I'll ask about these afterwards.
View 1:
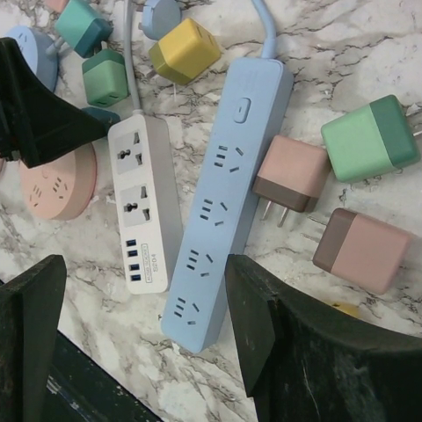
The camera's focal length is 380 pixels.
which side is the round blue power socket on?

left

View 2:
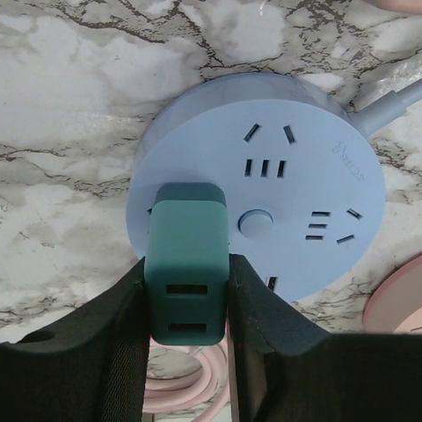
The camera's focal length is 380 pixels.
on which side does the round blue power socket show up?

right

